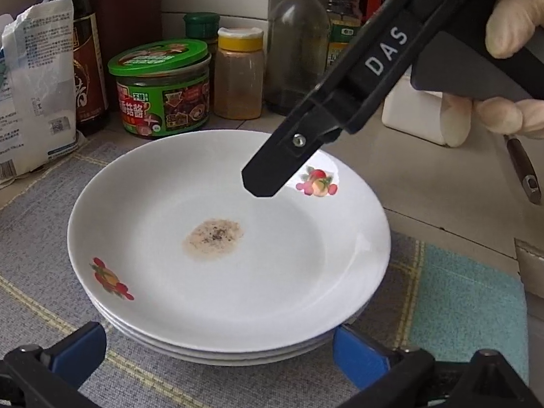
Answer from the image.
Q1. which way does the brown stain @ (214, 238) need to move to get to the grey cloth @ (5, 289)? left or right?
A1. left

Q2. Does the green-lidded jar @ (163, 79) appear to the left or to the right of the grey cloth @ (5, 289) in the frame?
A2. right

Q3. Is the brown stain @ (214, 238) too wide to be grasped by fingers that can open only to 2 centimeters? (Y/N)
A3. Y.

Q4. As the camera sees it, how much left or right, up or down, and forward or back does the green-lidded jar @ (163, 79) need to travel to get to the white plate @ (309, 260)? Measure in cm. Round it.
A4. 11 right, 16 down, 9 back

